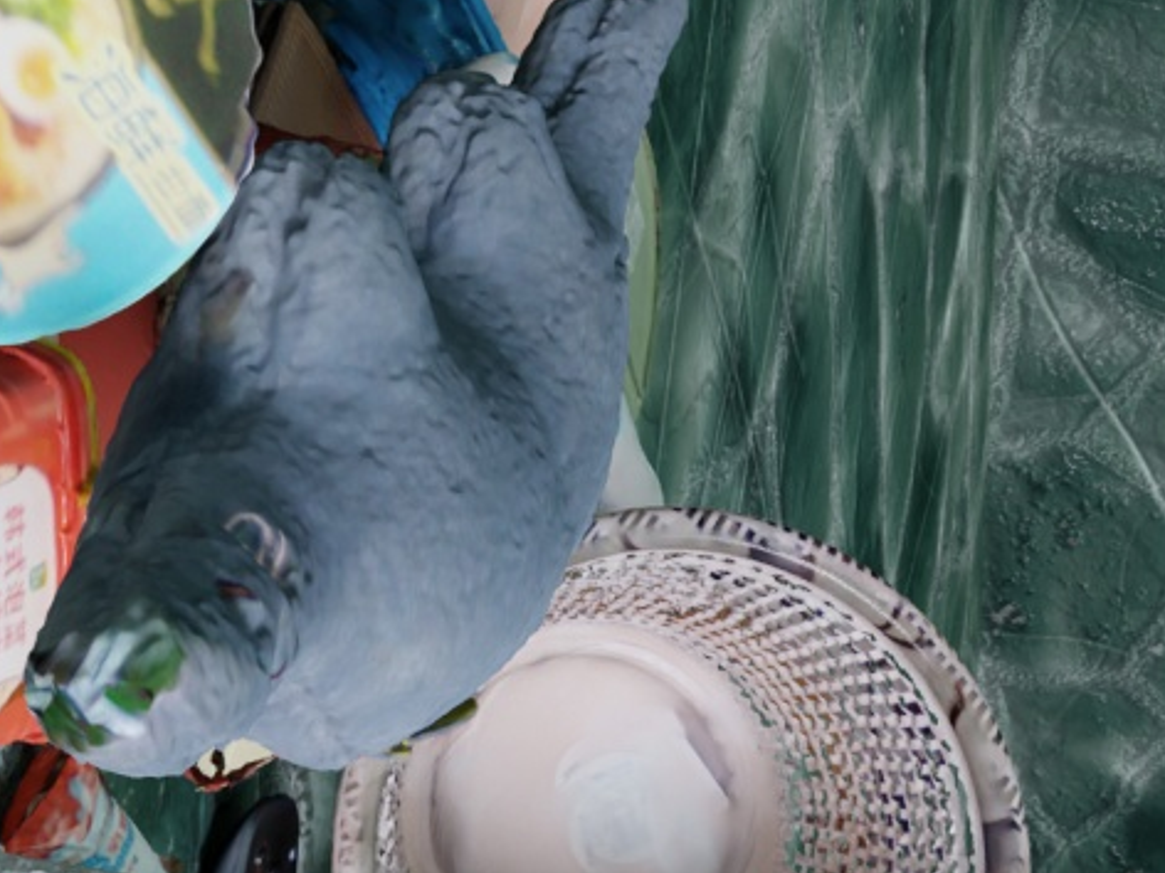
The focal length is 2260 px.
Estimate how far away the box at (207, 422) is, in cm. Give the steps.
Edge pixels: (355, 155), (118, 773)
True size ≈ 18.0 cm
Size in the image = √((355 - 118)² + (773 - 155)²) = 662 px
Distance from the camera = focal length · true size / size in the image = 2260 · 18.0 / 662 = 61.5 cm
